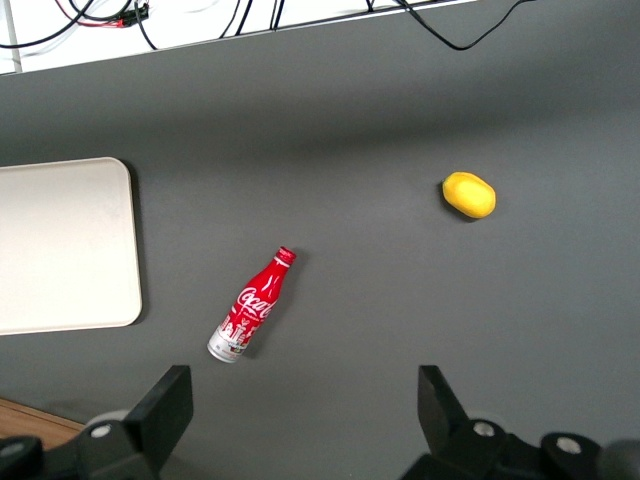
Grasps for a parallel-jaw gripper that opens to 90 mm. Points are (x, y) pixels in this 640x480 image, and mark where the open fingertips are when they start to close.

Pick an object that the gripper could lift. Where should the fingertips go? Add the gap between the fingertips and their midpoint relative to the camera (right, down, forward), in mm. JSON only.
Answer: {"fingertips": [[452, 215], [480, 175]], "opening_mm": 72, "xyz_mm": [211, -67, 572]}

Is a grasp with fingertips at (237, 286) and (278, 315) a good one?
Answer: Yes

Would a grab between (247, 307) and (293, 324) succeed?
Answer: No

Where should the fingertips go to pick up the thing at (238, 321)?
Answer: [[236, 289], [276, 315]]

